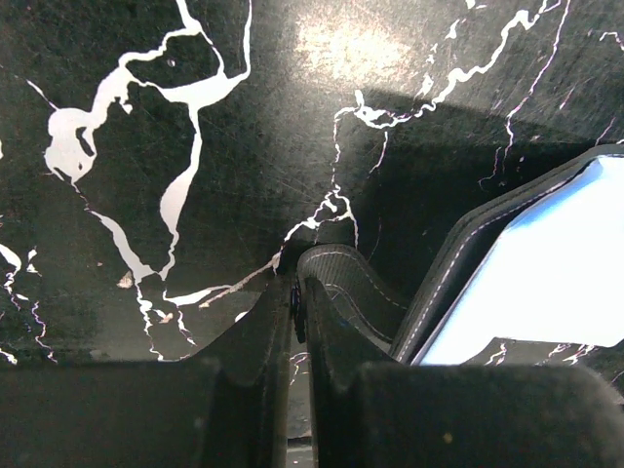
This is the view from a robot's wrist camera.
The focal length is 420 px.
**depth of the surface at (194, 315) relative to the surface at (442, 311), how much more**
0.031 metres.

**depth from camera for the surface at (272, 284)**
0.136 metres.

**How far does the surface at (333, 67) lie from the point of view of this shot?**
0.100 metres.

